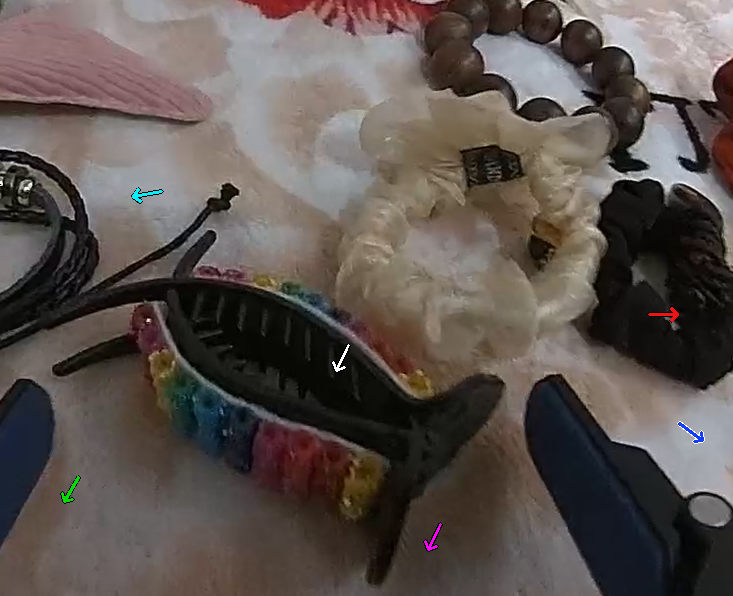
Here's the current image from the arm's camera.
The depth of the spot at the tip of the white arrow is 11.2 centimeters.
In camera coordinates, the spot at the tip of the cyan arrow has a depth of 15.3 centimeters.
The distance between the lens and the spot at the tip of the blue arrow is 13.4 centimeters.
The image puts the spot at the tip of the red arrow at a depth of 14.8 centimeters.
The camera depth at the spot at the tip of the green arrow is 10.6 centimeters.
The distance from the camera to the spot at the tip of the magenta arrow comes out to 11.2 centimeters.
